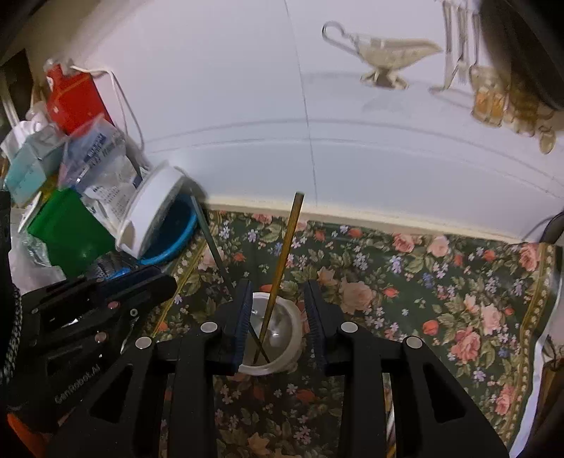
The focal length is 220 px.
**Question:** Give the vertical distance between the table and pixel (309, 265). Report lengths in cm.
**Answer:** Around 0.0 cm.

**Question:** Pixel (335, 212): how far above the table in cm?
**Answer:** Around 3.8 cm.

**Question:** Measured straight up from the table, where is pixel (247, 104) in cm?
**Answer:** Around 22.6 cm.

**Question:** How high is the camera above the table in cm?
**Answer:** Around 30.6 cm.

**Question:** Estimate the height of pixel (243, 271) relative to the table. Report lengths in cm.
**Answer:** Around 0.0 cm.

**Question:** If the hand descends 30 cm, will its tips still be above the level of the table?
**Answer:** No.

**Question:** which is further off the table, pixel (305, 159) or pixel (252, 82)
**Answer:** Pixel (252, 82).

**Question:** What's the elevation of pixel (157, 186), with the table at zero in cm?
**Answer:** Around 16.0 cm.

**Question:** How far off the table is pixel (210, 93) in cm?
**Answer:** Around 25.4 cm.

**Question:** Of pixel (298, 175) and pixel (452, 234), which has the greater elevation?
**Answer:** Pixel (298, 175).

